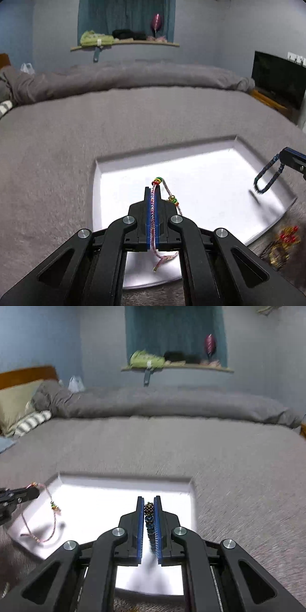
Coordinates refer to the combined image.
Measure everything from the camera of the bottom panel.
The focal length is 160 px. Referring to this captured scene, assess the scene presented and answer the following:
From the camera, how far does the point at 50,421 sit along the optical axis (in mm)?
930

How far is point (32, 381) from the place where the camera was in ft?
3.492

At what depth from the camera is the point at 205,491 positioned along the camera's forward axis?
281 millimetres

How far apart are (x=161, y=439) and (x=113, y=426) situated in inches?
10.77

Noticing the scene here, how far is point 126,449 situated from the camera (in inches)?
18.12

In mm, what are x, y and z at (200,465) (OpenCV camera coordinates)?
(113, 15, 363)

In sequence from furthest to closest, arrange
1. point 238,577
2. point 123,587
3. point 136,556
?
point 123,587 → point 136,556 → point 238,577

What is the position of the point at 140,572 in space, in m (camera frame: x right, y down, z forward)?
(-0.014, 0.137, 0.153)

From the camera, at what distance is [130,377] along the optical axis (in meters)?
2.054

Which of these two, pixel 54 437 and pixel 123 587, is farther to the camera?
pixel 54 437

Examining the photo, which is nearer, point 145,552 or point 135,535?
point 135,535

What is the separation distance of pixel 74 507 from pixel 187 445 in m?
0.347

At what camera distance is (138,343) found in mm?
2023

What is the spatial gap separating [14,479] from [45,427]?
56.8cm

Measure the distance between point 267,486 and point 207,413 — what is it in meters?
0.507

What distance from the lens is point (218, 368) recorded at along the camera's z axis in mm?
1804

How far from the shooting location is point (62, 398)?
89.2cm
